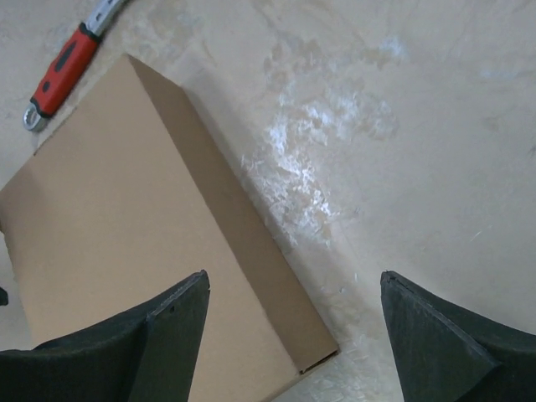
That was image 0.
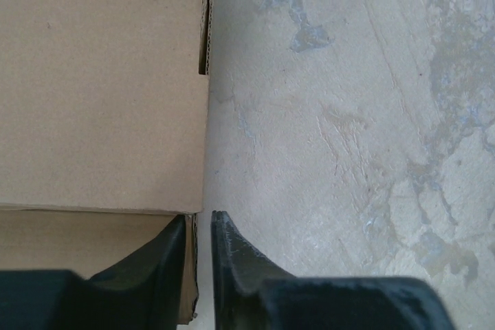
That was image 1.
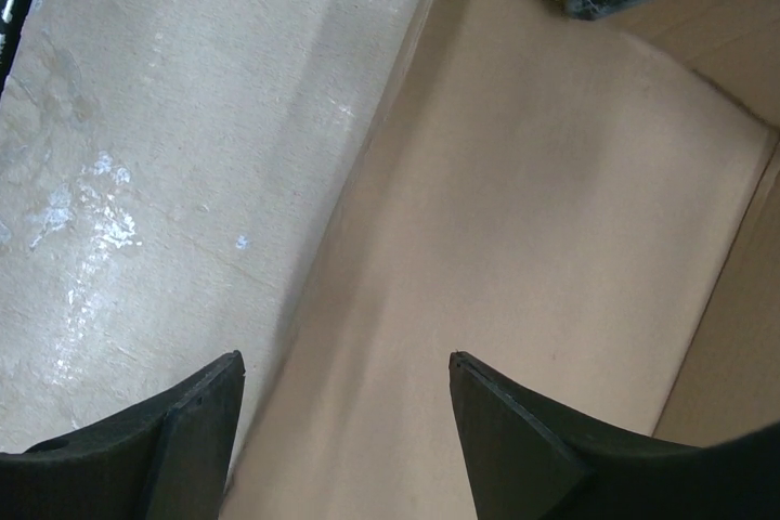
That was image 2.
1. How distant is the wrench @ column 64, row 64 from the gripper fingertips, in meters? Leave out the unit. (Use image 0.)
0.38
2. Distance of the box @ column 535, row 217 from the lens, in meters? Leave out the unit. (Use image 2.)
0.20
